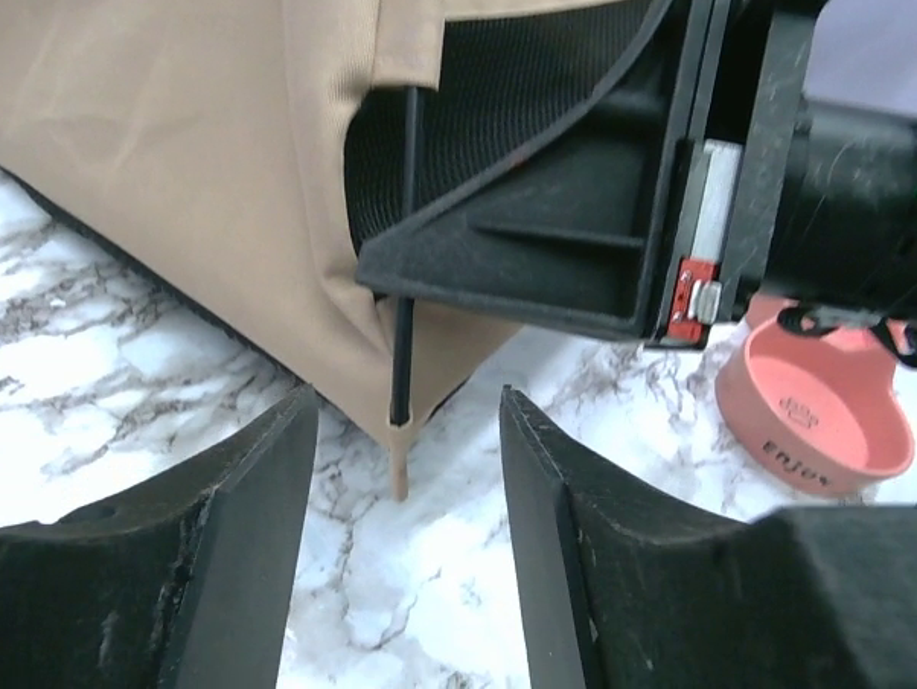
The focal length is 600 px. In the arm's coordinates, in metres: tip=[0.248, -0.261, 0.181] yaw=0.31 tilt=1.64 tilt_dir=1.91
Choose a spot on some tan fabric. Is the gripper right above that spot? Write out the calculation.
Tan fabric: pixel (174, 95)
Going straight down, the gripper lands at: (319, 624)
Error right in the image ≈ -0.106 m
Error up in the image ≈ 0.164 m
Image right, in the arm's axes = (cos(yaw), sin(yaw)) = (cos(0.31), sin(0.31)) = (0.952, 0.305)
Image up, in the arm's axes = (-sin(yaw), cos(yaw)) = (-0.305, 0.952)
Move = error right · image right + error up · image up = -0.106 · (0.952, 0.305) + 0.164 · (-0.305, 0.952) = (-0.151, 0.124) m
New position = tip + move = (0.248, -0.261) + (-0.151, 0.124) = (0.097, -0.137) m
Length of the move = √((-0.151)² + 0.124²) = 0.195 m
Lined up (within 0.02 m)? 0.195 ≥ 0.02, so no
